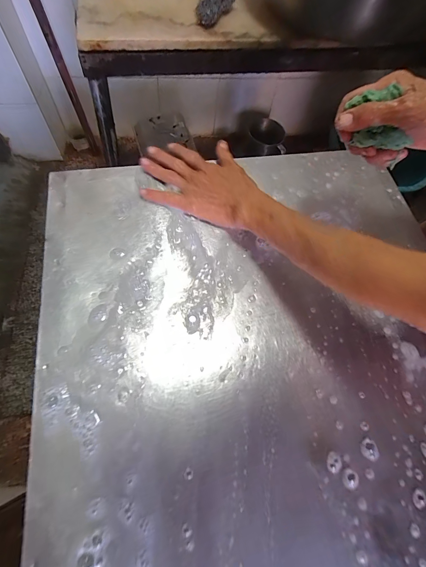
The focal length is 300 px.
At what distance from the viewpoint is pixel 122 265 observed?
35.8cm

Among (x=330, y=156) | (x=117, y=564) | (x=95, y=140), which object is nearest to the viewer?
(x=117, y=564)

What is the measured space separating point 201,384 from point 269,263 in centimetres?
16.4

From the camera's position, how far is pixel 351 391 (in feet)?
1.100

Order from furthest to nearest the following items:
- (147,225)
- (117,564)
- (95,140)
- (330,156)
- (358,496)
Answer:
(95,140)
(330,156)
(147,225)
(358,496)
(117,564)

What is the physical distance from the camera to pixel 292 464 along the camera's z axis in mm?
307

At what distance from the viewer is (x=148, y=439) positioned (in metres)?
0.298

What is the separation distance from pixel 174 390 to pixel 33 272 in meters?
0.703

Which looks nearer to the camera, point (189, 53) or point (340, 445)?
point (340, 445)

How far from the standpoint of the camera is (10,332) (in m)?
0.762

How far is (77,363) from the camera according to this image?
12.32 inches

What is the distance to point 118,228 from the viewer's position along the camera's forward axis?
1.230 ft

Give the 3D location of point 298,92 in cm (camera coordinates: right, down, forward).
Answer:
(29.2, -67.4, 98.1)

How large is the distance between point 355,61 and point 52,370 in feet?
2.566

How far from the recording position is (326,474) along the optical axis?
30.6 cm

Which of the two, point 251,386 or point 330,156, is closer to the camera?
point 251,386

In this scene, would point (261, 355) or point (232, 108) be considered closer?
point (261, 355)

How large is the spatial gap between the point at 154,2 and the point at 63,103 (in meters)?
0.535

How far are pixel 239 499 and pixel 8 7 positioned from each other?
41.26 inches

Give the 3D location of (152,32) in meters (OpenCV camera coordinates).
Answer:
(-0.108, -0.440, 0.467)

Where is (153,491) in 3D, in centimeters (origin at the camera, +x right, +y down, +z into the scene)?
(-5.4, 17.7, 28.5)

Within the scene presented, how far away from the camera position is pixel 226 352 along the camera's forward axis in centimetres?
33.7

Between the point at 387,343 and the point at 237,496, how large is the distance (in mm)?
225
